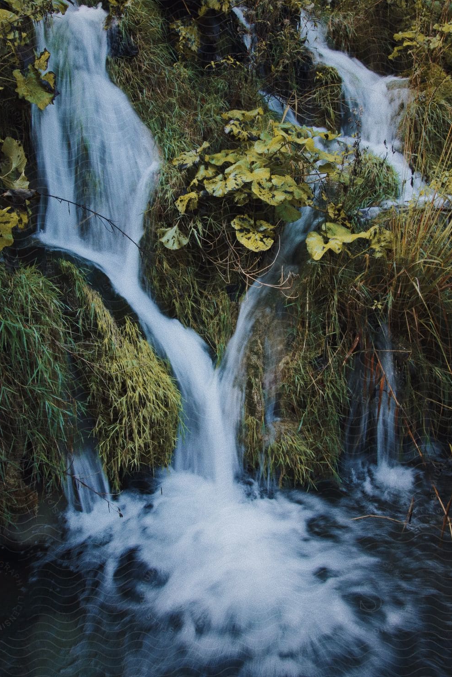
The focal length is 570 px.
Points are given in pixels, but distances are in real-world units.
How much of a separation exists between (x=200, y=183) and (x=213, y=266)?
0.47 m

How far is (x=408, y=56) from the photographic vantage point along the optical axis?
4494 mm

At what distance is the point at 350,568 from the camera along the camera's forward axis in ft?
8.06

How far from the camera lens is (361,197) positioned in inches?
131

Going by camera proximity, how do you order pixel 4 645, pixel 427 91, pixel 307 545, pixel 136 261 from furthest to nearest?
pixel 427 91 > pixel 136 261 > pixel 307 545 > pixel 4 645

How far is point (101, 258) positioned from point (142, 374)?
77cm

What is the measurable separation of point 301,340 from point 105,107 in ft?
5.94

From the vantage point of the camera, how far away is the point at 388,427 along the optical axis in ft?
9.79

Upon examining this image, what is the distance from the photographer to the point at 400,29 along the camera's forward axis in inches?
181

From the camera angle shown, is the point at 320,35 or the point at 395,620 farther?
the point at 320,35

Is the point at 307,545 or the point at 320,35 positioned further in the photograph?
the point at 320,35

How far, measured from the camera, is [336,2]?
4.71 meters

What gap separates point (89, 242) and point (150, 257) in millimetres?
363

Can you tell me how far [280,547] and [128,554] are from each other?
670mm

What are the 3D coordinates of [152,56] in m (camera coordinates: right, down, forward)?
(-0.46, -1.76, 3.47)

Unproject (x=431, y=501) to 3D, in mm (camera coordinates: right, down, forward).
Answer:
(979, 779, 2754)

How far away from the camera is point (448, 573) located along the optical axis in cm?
237

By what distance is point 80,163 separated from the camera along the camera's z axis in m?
3.19

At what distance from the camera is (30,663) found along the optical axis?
208cm

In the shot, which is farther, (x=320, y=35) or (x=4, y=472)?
(x=320, y=35)

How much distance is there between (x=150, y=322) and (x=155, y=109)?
136 centimetres

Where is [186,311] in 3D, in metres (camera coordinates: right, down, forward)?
(-0.21, -0.15, 3.11)

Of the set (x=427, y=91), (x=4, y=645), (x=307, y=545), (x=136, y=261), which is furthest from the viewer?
(x=427, y=91)
